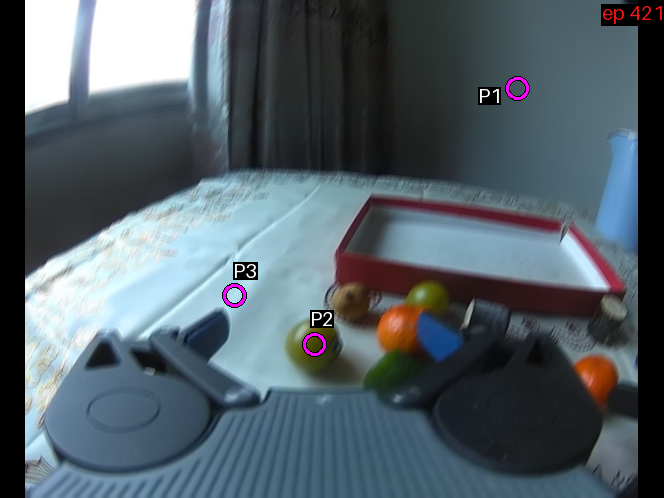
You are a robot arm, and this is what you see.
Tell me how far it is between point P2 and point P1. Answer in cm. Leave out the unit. 125
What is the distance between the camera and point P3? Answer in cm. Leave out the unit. 24
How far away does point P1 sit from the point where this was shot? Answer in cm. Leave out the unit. 84
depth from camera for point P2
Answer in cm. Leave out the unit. 16
